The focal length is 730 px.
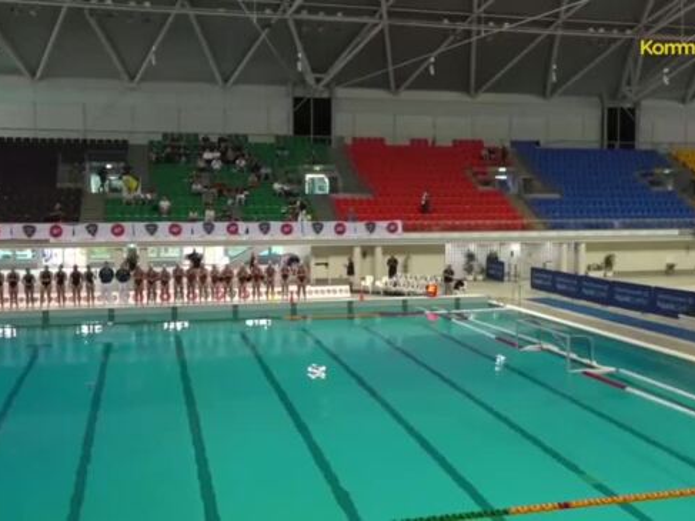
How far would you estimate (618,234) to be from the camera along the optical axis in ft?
82.6

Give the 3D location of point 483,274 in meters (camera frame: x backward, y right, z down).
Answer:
(-26.20, 4.87, 0.51)

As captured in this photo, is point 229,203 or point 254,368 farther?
point 229,203

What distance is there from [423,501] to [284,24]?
21646 mm

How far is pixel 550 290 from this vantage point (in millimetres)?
21391

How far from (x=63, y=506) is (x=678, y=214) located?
26.3 meters

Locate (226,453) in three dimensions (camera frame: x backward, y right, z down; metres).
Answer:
(-8.13, -1.36, 2.15)

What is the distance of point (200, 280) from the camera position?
19.4 metres

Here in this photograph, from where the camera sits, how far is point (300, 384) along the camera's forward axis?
11.3 metres

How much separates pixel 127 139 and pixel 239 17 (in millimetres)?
6654

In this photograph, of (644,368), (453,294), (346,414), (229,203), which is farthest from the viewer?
(229,203)

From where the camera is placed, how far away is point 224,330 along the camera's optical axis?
16.5 metres

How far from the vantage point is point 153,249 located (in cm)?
2535

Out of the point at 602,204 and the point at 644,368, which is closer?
the point at 644,368

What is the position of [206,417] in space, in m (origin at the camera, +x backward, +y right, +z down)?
(-9.52, -1.85, 2.06)

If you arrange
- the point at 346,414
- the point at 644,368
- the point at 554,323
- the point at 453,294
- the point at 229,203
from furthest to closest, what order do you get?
the point at 229,203, the point at 453,294, the point at 554,323, the point at 644,368, the point at 346,414

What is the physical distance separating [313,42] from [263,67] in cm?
241

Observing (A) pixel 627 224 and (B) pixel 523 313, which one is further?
(A) pixel 627 224

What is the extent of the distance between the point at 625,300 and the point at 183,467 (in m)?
13.1

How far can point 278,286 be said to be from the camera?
72.3ft

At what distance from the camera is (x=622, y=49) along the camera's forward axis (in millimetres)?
29166

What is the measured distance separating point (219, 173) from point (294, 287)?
275 inches

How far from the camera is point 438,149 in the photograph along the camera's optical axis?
2983 centimetres
